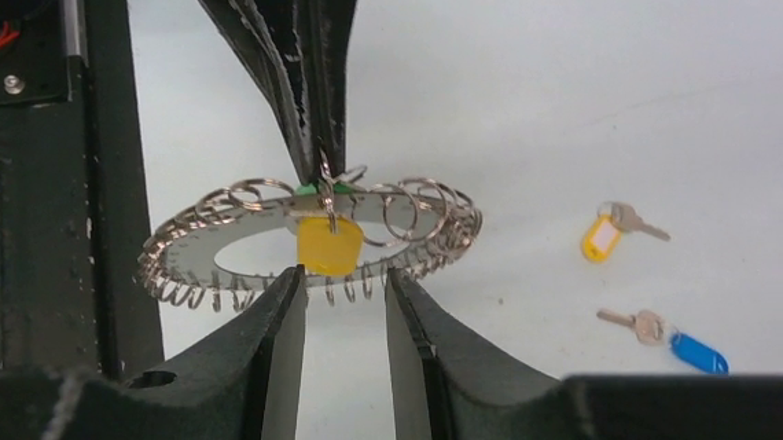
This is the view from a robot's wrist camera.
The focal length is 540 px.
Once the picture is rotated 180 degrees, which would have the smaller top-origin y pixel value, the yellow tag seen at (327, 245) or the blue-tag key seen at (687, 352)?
The blue-tag key
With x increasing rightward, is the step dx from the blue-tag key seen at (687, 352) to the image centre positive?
No
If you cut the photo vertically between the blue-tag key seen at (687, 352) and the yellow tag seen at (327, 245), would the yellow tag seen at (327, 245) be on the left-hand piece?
Yes
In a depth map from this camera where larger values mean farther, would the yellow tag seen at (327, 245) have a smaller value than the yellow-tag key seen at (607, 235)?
Yes
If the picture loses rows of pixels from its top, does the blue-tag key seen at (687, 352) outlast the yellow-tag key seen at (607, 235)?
Yes
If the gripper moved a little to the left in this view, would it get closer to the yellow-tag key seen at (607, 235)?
No
